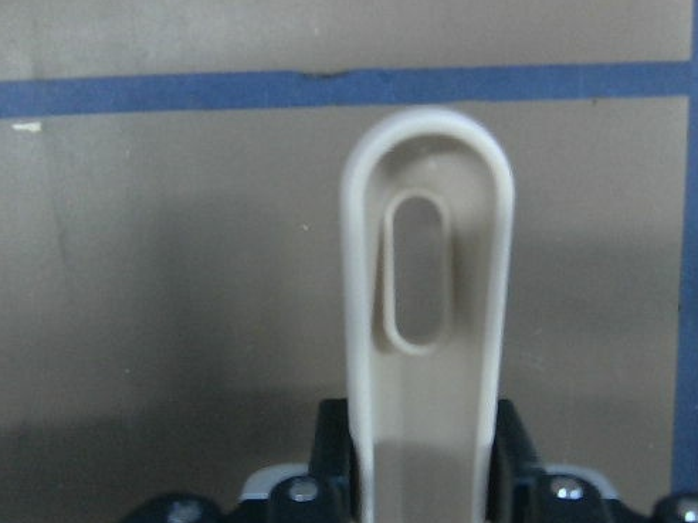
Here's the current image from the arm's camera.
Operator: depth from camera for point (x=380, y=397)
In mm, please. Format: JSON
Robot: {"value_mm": 154}
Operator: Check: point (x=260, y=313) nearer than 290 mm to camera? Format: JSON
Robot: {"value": true}
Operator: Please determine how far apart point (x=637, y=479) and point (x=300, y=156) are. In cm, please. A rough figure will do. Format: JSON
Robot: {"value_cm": 15}
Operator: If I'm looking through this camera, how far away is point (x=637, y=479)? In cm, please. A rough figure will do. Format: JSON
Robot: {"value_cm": 20}
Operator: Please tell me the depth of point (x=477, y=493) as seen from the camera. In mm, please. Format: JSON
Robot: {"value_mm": 141}
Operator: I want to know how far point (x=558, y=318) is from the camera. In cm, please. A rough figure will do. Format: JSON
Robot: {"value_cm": 20}
